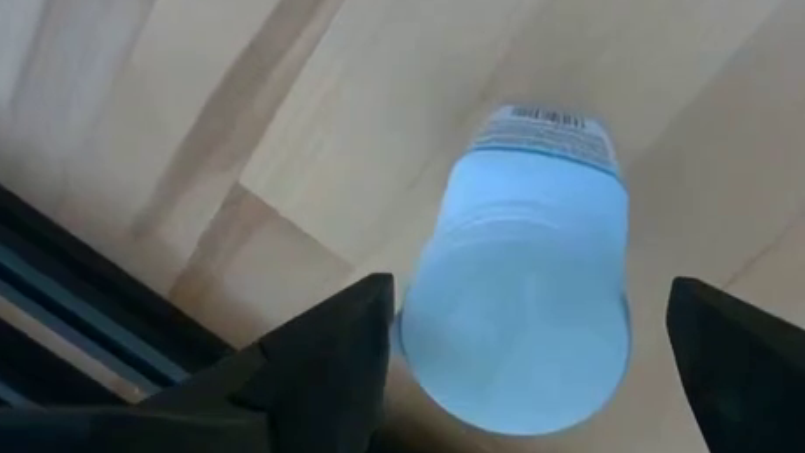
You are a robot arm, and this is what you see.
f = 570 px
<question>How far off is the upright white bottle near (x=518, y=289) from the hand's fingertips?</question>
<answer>Approximately 2.0 centimeters</answer>
